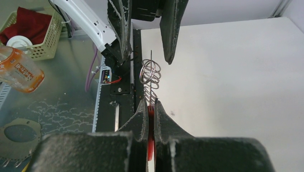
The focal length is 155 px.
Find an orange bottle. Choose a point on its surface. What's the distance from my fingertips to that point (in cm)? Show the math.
Where the fingertips would meet: at (151, 103), depth: about 14.9 cm
Orange bottle: at (19, 70), depth: about 48.6 cm
Ahead = object depth - fingertip depth = 48.6 - 14.9 = 33.7 cm
Right of the fingertips: about -42.3 cm
Down from the fingertips: about -6.8 cm
Straight-line distance = sqrt(ahead^2 + right^2 + down^2) = sqrt(33.7^2 + (-42.3)^2 + (-6.8)^2) = 54.5 cm
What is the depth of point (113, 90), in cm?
53.7
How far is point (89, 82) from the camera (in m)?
0.57
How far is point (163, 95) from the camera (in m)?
0.53
